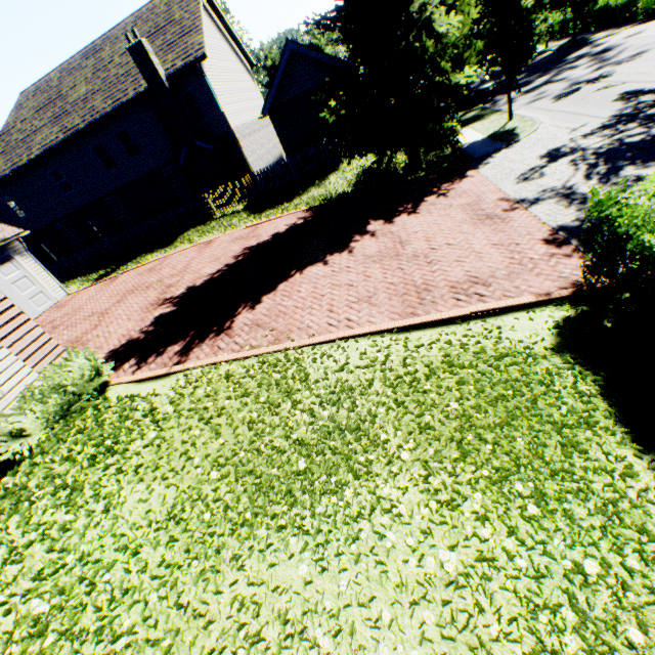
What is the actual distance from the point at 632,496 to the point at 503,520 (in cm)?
126

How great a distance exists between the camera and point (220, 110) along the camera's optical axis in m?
18.8

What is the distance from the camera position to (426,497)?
3.66 meters

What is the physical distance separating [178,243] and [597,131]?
60.1 ft

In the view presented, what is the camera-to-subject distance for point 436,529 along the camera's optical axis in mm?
3412

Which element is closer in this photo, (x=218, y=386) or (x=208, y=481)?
(x=208, y=481)

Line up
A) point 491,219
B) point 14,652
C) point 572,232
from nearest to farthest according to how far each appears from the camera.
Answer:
point 14,652
point 572,232
point 491,219

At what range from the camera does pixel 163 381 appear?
7152 mm

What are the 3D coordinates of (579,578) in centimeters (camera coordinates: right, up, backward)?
(219, -218, -284)

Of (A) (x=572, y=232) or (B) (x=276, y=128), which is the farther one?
(B) (x=276, y=128)

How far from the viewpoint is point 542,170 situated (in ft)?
33.2

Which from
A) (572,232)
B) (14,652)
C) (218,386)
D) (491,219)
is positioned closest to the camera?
(14,652)

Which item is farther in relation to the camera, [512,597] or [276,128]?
[276,128]

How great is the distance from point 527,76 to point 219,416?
3071 centimetres

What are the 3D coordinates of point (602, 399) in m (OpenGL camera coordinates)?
(3.40, -0.89, -4.05)

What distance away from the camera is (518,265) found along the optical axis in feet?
22.5

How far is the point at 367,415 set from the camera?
4.82 meters

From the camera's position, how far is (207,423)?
219 inches

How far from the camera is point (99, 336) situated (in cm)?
1056

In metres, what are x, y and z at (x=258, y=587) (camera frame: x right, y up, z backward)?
(-0.73, -2.74, -3.44)

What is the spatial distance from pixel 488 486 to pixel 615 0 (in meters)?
38.4

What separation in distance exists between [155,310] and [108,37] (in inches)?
883

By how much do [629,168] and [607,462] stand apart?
8.55m
